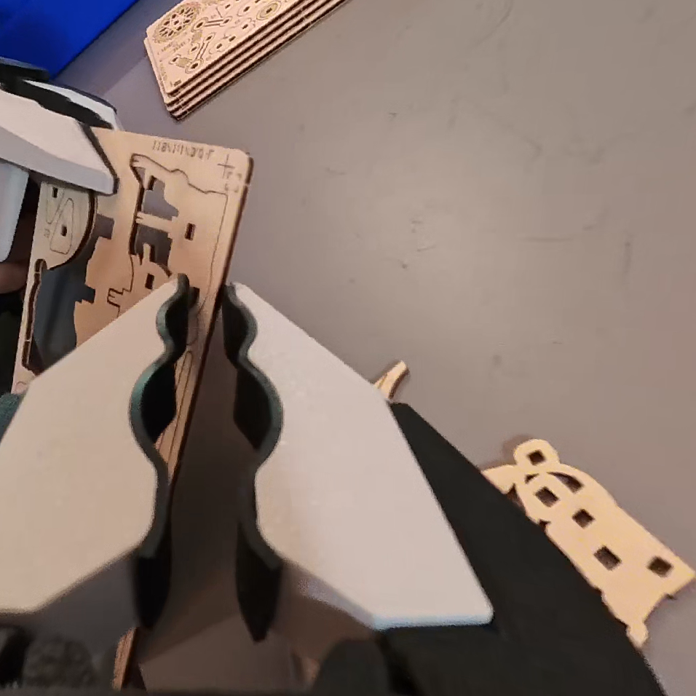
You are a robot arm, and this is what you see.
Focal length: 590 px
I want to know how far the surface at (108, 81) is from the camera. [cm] 36.0 cm
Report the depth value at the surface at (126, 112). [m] 0.331 m
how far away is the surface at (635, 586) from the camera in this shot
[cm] 13.9 cm
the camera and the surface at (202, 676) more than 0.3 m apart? no
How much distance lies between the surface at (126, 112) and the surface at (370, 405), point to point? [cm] 31.2 cm
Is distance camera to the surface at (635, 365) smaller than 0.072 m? no
